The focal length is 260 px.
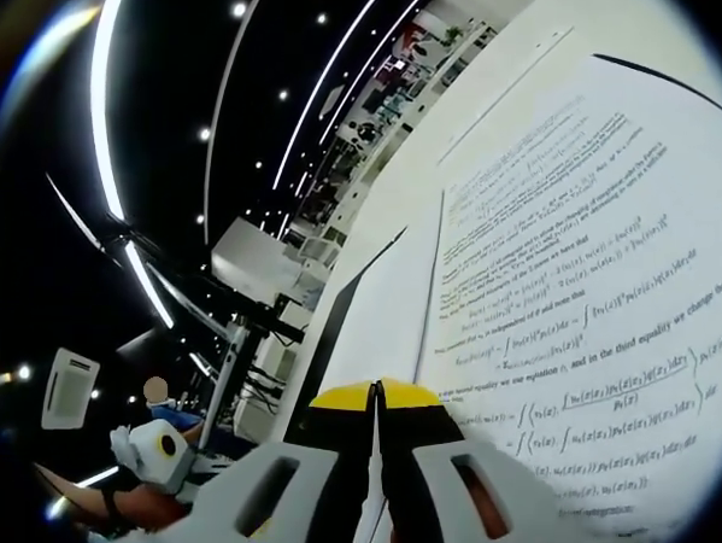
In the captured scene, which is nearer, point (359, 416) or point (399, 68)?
point (359, 416)

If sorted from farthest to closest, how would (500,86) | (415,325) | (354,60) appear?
(354,60), (500,86), (415,325)

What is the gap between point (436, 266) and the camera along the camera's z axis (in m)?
0.164

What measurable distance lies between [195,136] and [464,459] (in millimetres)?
3651

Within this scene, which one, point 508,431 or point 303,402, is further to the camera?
point 303,402

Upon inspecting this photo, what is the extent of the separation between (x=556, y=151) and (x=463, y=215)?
0.080 metres

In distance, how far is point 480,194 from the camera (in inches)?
6.00

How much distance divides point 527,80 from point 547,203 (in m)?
0.214

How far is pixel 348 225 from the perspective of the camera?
2.864 metres

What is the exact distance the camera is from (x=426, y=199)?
284 mm

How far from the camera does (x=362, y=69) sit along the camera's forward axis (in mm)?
4534

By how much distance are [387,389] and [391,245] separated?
21.8cm

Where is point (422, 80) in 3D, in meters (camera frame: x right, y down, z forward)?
(0.932, -3.021, 3.104)

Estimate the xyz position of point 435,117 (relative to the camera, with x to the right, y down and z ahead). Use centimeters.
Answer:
(18.5, -39.1, 54.1)

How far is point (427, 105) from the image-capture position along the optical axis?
175.3cm

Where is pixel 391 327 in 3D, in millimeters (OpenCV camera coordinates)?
(22, 41, 182)

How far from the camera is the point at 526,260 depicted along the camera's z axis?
89 millimetres

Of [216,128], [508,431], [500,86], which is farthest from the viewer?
[216,128]

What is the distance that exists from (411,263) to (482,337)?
12.1cm

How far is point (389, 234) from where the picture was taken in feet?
1.135

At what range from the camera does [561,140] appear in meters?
0.090

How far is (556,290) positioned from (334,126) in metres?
6.115

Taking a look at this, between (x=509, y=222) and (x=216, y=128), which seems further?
(x=216, y=128)
